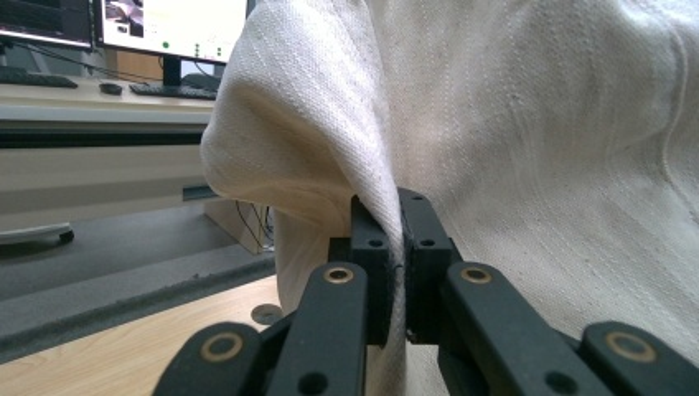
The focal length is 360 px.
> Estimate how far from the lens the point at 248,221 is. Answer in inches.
About 70.0 inches from the camera.
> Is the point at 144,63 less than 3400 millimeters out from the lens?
yes
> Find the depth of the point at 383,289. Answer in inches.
Around 3.2 inches.
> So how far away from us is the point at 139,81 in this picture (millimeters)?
It's roughly 1769 millimeters from the lens.
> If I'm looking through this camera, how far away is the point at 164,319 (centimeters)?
I'd say 49.5 centimeters.
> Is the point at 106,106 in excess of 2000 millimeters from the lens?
no
